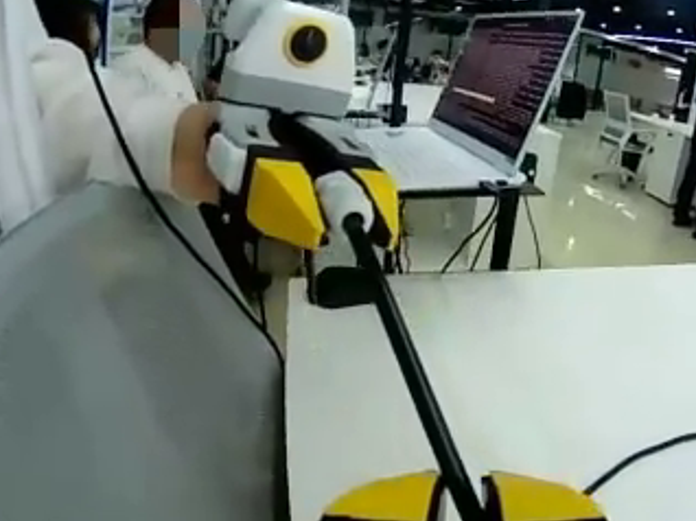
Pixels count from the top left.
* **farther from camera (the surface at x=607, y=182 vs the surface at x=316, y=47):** surface at x=607, y=182
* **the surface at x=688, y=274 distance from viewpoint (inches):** 25.7
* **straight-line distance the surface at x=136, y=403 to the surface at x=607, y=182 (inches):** 178.0
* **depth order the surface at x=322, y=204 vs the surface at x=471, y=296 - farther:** surface at x=471, y=296
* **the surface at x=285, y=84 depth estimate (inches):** 9.9
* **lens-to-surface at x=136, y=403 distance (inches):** 10.6
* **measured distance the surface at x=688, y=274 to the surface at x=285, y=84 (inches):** 29.9
